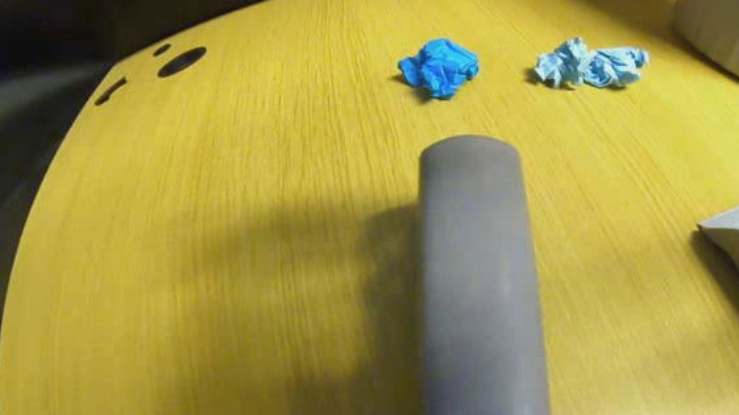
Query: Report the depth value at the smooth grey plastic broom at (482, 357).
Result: ~0.102 metres.
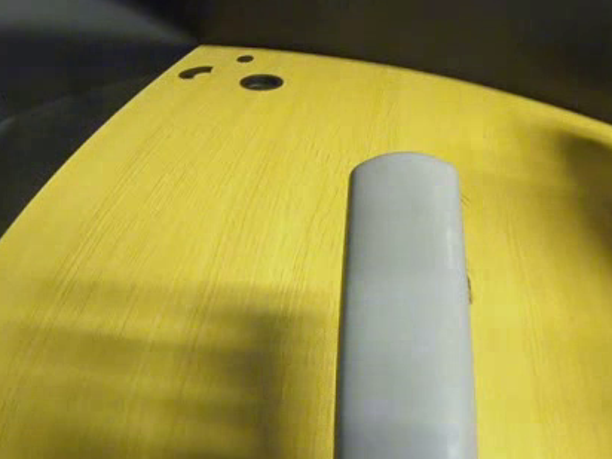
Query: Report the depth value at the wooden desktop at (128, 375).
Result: ~0.264 metres.
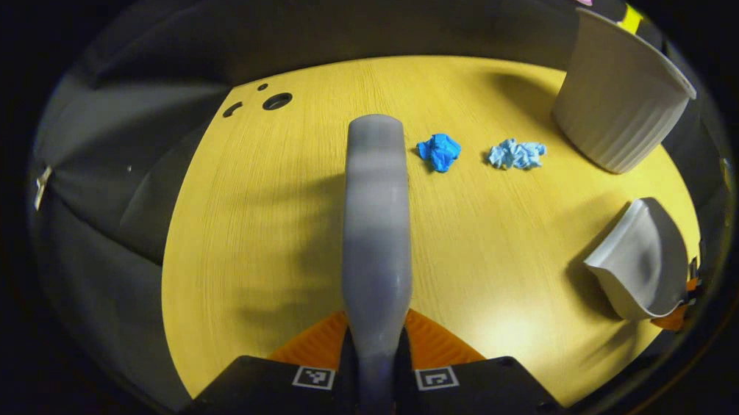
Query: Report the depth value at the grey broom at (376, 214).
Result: ~0.113 metres.
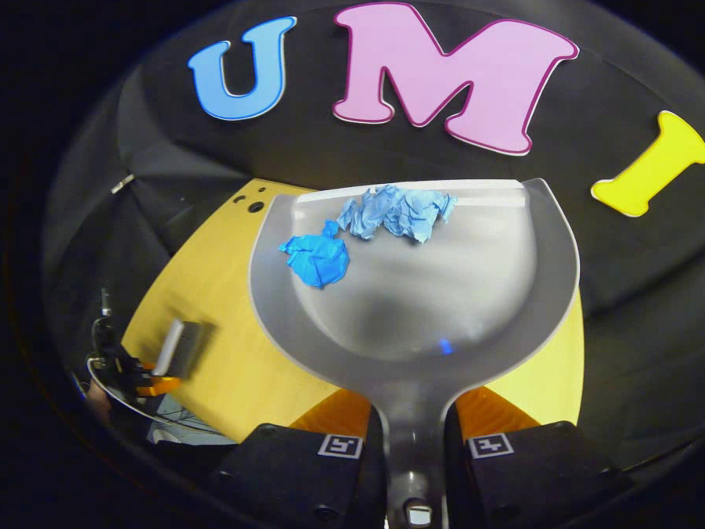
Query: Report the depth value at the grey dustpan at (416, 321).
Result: ~0.160 metres.
